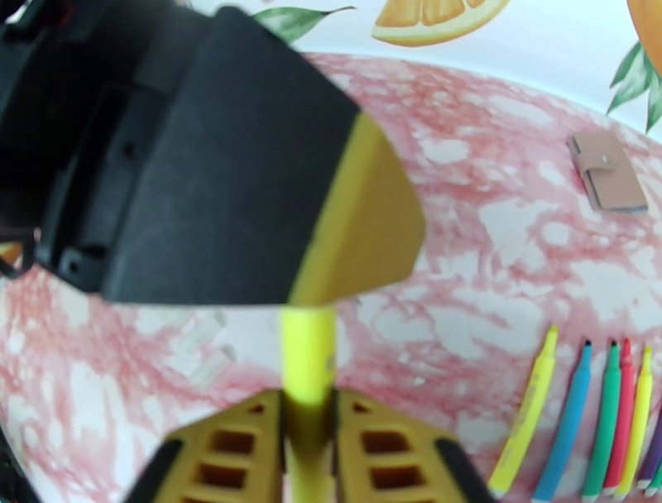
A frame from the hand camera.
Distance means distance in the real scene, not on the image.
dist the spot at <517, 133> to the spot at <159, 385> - 16.4 inches.
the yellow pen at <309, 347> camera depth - 3.2 inches.
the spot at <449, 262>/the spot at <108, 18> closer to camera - The spot at <108, 18>.
